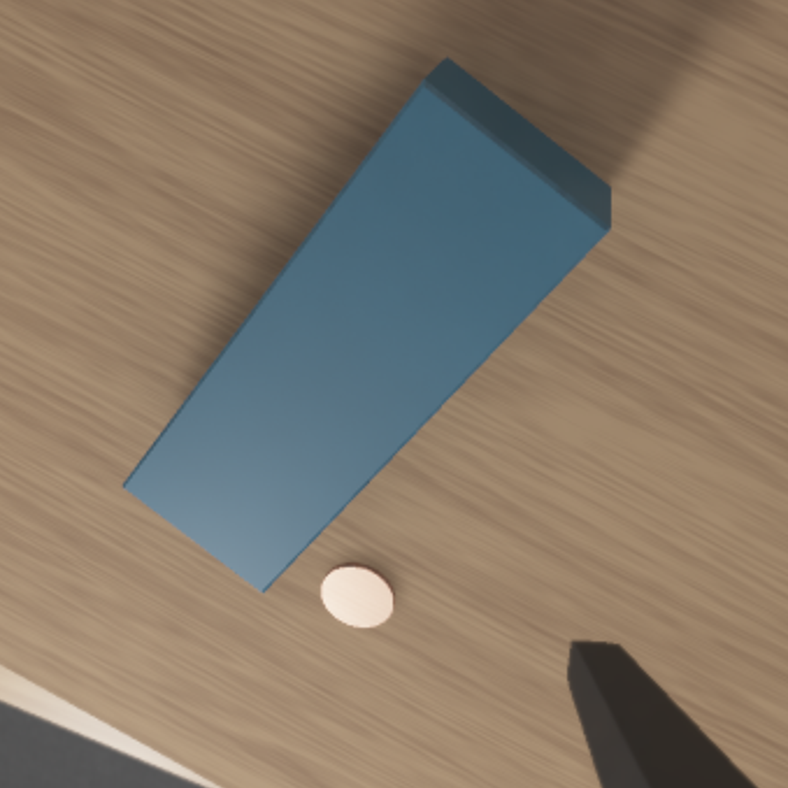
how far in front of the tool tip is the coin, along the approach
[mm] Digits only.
105
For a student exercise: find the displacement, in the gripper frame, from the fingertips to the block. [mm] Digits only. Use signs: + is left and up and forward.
-22, 26, 67
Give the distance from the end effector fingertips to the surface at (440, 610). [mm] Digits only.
126
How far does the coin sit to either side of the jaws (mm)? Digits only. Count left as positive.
-23
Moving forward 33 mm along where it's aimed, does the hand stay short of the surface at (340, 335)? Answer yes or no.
Yes
